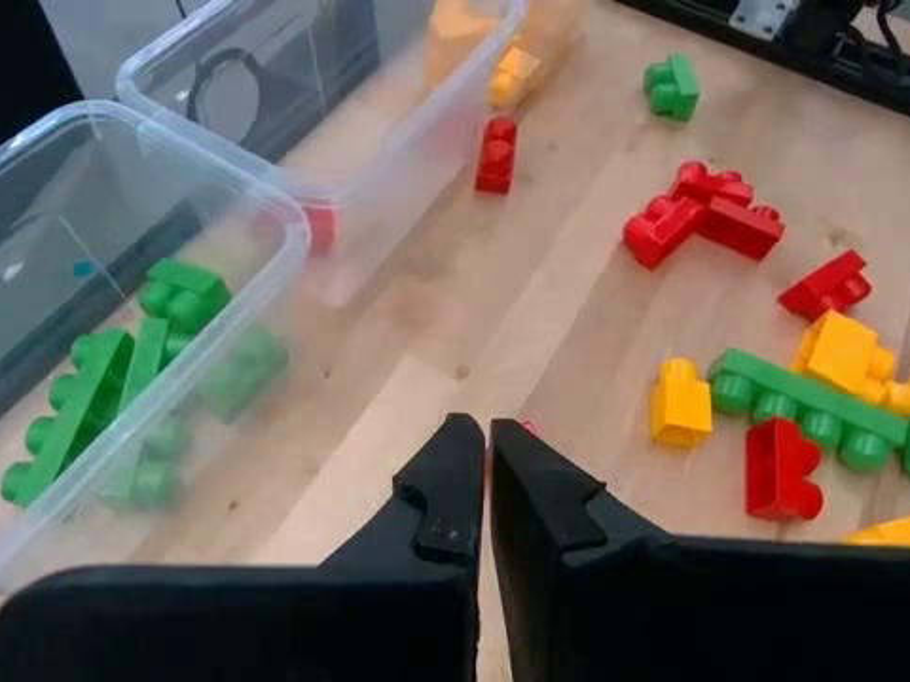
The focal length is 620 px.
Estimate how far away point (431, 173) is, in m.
0.49
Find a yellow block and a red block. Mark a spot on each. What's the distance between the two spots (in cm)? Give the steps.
Yellow block: pixel (679, 429), depth ≈ 41.3 cm
Red block: pixel (783, 499), depth ≈ 38.6 cm
Difference in the image plane ≈ 6.9 cm
Depth difference = 41.3 − 38.6 = 2.7 cm
Straight-line distance = √(difference in the image plane² + depth difference²) = √(6.9² + 2.7²) = 7.4 cm
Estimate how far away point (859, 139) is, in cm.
60.3
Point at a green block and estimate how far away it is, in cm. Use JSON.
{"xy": [852, 427], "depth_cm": 41.6}
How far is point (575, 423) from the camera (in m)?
0.44
